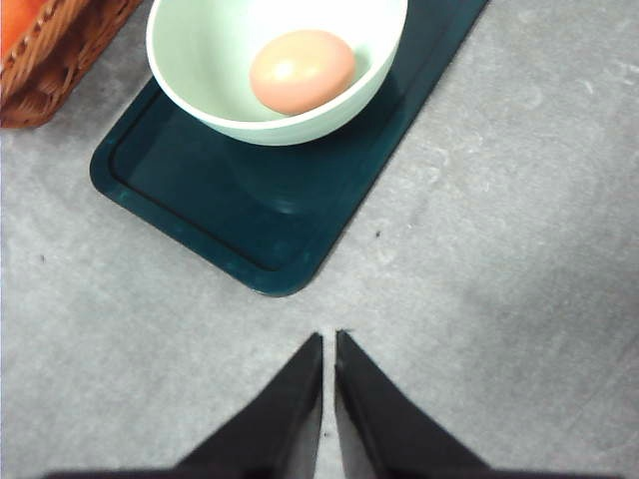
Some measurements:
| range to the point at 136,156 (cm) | 28.4 |
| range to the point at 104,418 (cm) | 24.3 |
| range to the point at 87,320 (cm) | 26.1 |
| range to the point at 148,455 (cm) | 23.4 |
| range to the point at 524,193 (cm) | 24.3 |
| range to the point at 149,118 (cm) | 29.0 |
